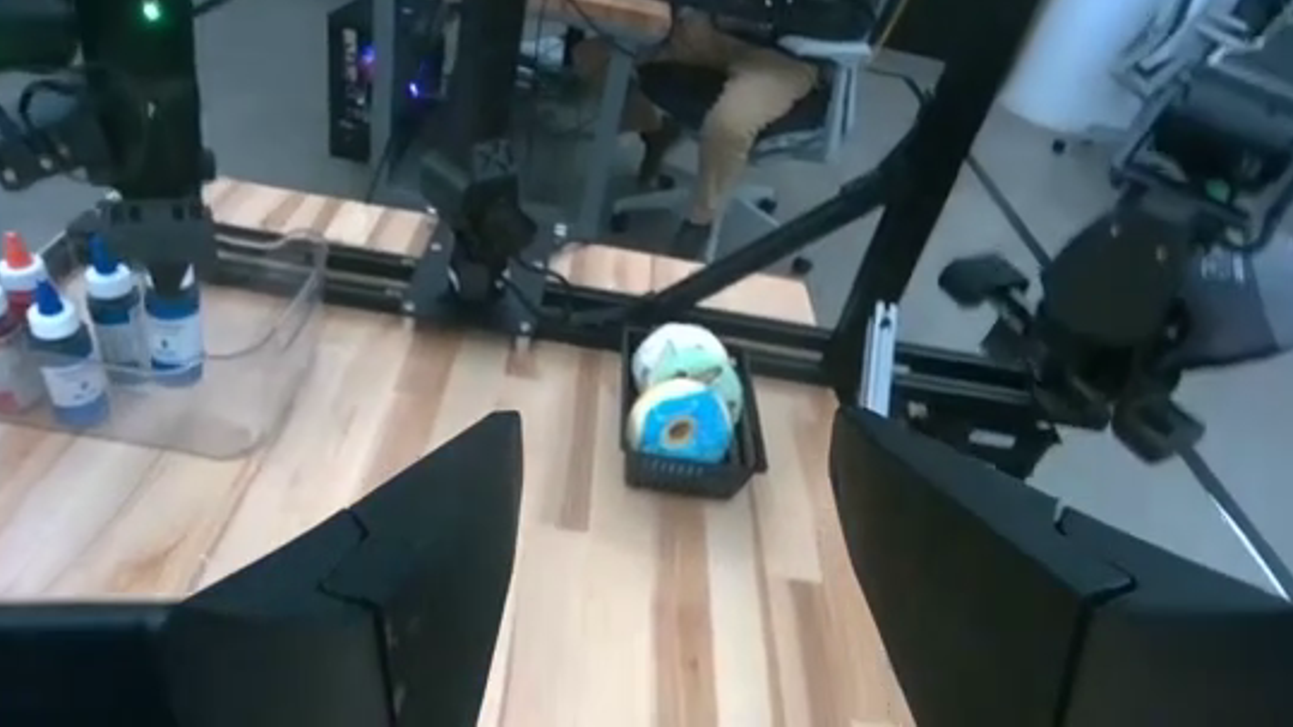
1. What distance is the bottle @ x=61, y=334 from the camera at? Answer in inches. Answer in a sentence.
The camera is separated from the bottle @ x=61, y=334 by 20.4 in.
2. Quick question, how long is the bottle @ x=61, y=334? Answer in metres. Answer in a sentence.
The object referred to as the bottle @ x=61, y=334 is roughly 0.109 m long.
